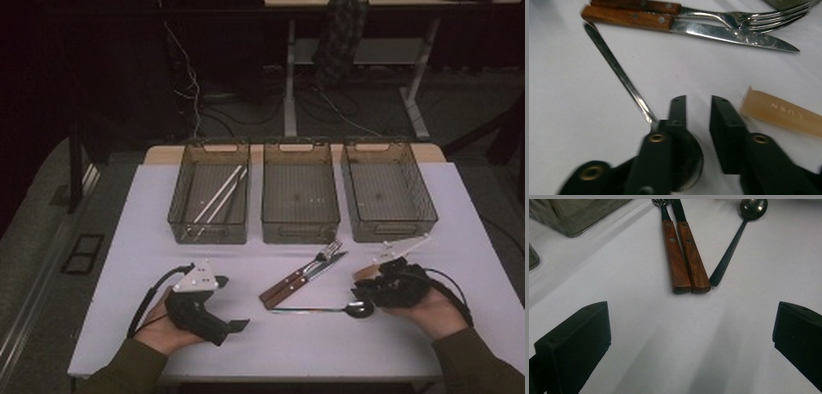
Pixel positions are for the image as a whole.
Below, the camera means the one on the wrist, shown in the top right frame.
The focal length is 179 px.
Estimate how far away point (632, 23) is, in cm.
16.7
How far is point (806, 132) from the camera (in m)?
0.11
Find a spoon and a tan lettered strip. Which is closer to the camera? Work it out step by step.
Spoon: at (621, 75), depth ≈ 15.6 cm
Tan lettered strip: at (794, 117), depth ≈ 11.1 cm
Depths: 11.1 < 15.6
Answer: tan lettered strip
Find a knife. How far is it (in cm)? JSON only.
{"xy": [712, 33], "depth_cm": 15.4}
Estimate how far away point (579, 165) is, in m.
0.13
